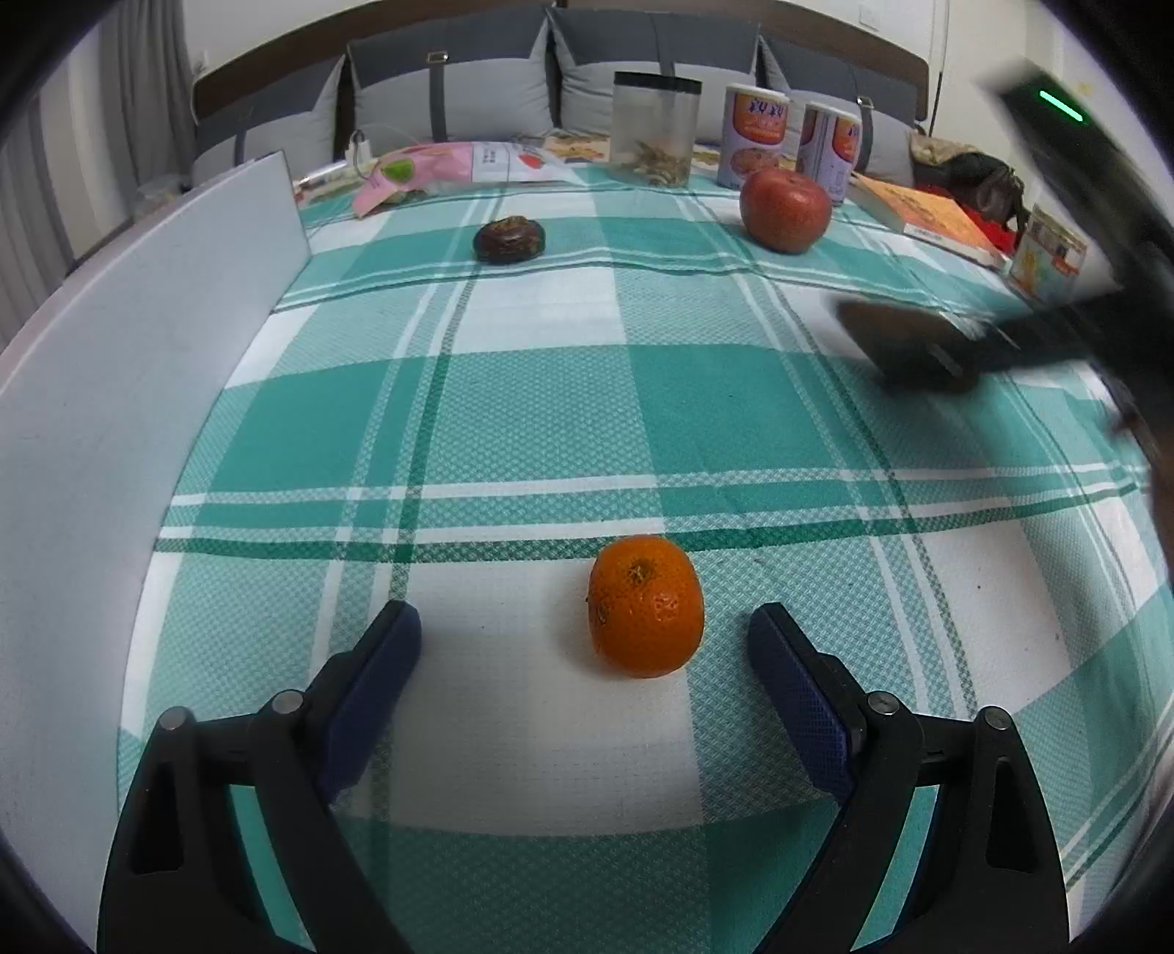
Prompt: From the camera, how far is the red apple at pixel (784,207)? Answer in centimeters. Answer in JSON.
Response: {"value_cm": 23.6}

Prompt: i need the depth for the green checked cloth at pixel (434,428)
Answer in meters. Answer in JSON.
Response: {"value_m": 0.160}

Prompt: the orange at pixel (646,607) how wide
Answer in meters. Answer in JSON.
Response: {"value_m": 0.025}

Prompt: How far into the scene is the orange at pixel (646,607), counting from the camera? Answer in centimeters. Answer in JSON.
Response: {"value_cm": 8.9}

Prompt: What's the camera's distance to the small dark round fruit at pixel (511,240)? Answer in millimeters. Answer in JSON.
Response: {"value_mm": 235}

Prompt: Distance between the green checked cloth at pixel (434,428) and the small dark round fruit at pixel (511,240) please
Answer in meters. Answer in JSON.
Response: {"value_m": 0.144}

